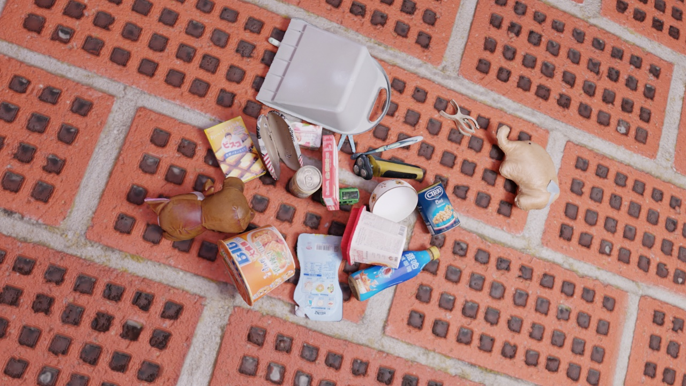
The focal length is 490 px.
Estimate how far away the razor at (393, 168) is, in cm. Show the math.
Edges: (354, 163), (423, 180)
Physical size parallel to the image plane ≈ 16.6 cm
Size in the image = √((423 - 354)² + (180 - 163)²) = 71 px
Depth = focal length · physical size / size in the image = 490 · 16.6 / 71 = 114.6 cm
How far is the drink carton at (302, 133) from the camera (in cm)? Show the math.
Edges: (292, 128), (322, 128)
Physical size parallel to the image plane ≈ 6.8 cm
Size in the image = 322 - 292 = 30 px
Depth = focal length · physical size / size in the image = 490 · 6.8 / 30 = 111.1 cm
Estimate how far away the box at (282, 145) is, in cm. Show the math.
Edges: (272, 110), (293, 170)
Physical size parallel to the image plane ≈ 13.6 cm
Size in the image = √((293 - 272)² + (170 - 110)²) = 64 px
Depth = focal length · physical size / size in the image = 490 · 13.6 / 64 = 104.1 cm
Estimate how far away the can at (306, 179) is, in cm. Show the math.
Edges: (287, 184), (321, 184)
Physical size parallel to the image plane ≈ 7.4 cm
Size in the image = 321 - 287 = 34 px
Depth = focal length · physical size / size in the image = 490 · 7.4 / 34 = 106.6 cm
